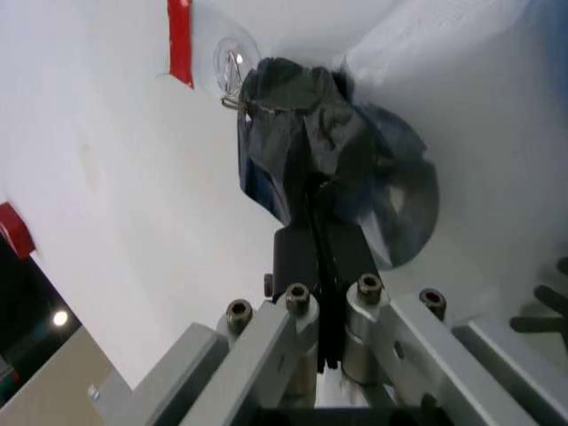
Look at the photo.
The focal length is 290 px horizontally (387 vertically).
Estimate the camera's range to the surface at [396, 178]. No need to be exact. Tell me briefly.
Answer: It's 0.14 m away.
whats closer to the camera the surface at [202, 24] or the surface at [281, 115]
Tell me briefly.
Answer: The closer one is the surface at [281, 115].
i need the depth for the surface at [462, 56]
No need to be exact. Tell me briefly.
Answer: It's 0.12 m away.
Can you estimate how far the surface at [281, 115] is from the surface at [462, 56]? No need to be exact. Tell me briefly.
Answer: About 0.08 m apart.
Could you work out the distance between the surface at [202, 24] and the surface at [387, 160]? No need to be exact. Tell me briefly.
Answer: Somewhere around 0.14 m.
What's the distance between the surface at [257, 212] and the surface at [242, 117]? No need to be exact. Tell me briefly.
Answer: Just about 0.08 m.
